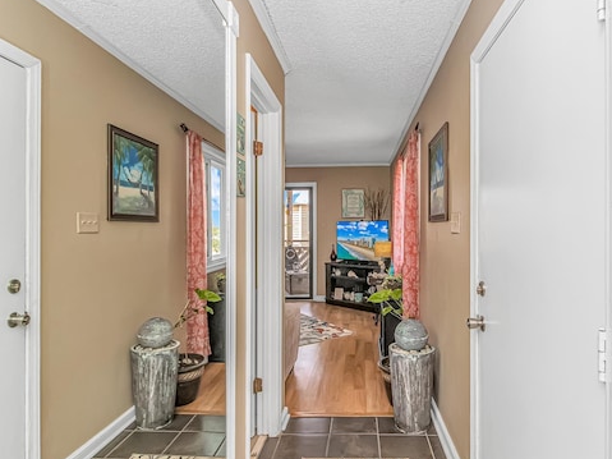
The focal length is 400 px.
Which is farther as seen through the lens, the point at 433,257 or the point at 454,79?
the point at 433,257

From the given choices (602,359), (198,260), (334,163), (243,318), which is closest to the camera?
(602,359)

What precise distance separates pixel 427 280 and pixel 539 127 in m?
2.24

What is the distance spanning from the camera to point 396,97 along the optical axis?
3.55 metres

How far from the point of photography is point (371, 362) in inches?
163

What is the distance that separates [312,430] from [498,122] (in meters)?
2.28

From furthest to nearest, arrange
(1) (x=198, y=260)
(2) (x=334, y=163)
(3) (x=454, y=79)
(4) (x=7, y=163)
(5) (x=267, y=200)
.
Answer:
(2) (x=334, y=163) > (5) (x=267, y=200) > (3) (x=454, y=79) > (1) (x=198, y=260) > (4) (x=7, y=163)

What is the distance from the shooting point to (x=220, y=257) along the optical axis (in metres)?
1.52

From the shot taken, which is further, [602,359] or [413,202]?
[413,202]

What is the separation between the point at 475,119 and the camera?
1773 millimetres

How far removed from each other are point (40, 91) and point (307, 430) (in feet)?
8.63

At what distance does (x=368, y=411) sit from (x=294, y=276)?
4944 millimetres

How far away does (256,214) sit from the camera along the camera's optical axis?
2601 millimetres

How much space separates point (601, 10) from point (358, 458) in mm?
2435

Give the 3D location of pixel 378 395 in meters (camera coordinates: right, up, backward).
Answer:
(0.60, -1.34, -3.26)

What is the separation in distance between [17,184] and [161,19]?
2.18 ft

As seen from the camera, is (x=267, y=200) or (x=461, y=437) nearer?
(x=461, y=437)

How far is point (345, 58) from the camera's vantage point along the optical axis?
271 cm

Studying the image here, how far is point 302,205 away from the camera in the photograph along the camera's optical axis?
783 cm

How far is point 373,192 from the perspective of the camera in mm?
7575

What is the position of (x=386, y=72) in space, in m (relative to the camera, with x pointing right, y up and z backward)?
(0.61, 1.18, -2.95)

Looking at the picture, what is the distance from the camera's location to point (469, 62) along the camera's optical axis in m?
1.88

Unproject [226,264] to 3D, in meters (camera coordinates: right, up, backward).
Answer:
(-0.29, -0.13, -1.57)
